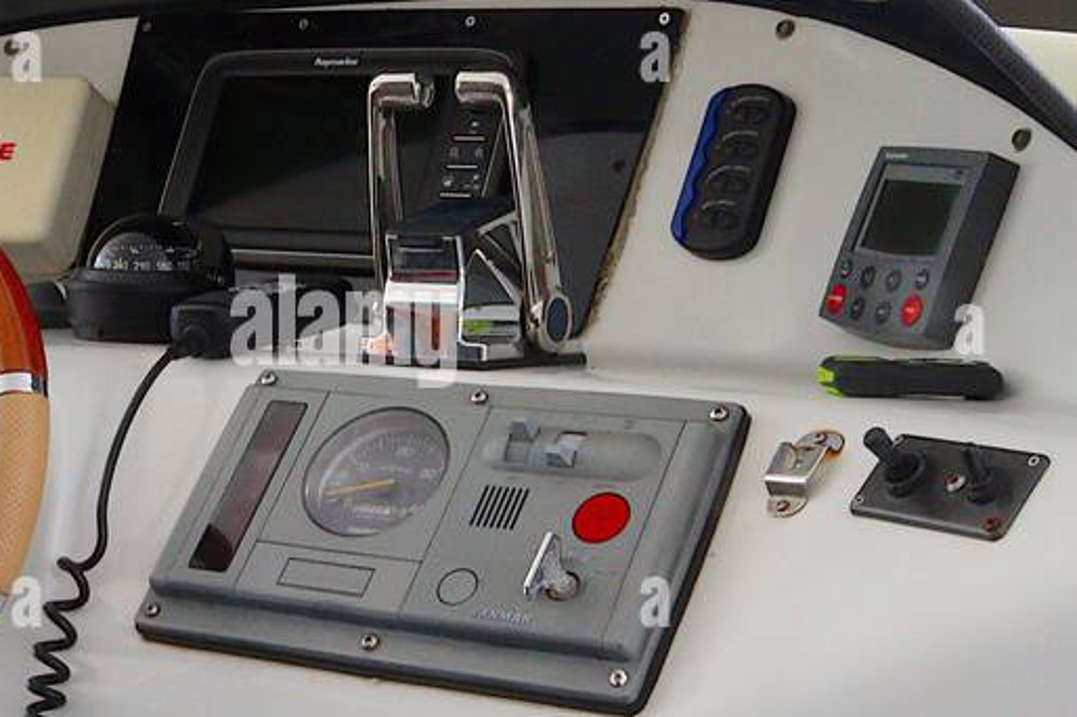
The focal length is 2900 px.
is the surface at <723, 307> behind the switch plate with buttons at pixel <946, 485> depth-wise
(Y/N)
Y
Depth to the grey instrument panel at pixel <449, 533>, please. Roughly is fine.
1.9 metres
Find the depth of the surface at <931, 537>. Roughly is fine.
1.7 metres
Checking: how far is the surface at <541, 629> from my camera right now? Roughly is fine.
1.8 metres
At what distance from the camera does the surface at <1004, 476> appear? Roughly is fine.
1.7 metres
